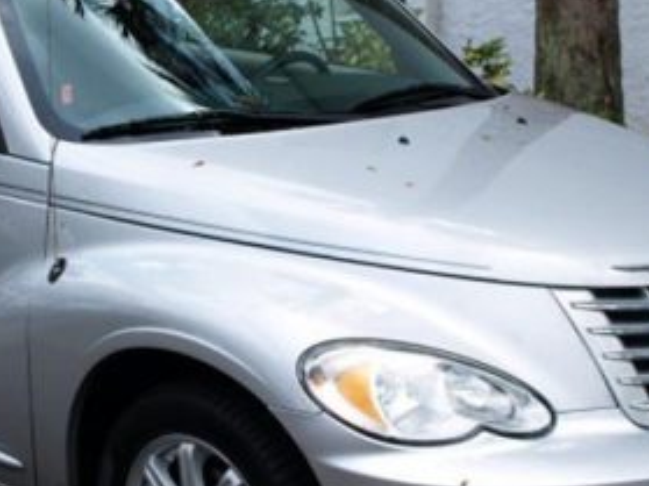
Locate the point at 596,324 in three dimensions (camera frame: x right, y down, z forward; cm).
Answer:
(55, 16, 347)

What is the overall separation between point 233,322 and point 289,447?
0.93 feet

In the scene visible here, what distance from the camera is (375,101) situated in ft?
14.9

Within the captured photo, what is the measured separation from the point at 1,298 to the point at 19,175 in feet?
0.98

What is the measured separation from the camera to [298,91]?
14.6 feet

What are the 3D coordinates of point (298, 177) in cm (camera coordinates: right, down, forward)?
(-6, -15, 383)

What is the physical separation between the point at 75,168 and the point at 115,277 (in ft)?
1.13

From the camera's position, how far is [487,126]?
4427 millimetres

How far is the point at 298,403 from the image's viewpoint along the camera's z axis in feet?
11.0

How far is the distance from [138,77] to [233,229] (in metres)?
0.75

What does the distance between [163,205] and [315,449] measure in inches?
30.1

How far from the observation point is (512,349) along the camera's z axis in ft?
11.1

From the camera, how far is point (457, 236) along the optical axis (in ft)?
11.8

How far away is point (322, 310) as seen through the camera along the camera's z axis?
3460 millimetres

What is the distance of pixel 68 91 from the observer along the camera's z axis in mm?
4212

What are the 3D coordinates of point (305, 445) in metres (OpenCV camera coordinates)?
(-0.04, 0.40, 3.35)

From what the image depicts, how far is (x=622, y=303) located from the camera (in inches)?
138

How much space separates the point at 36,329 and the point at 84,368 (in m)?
0.20
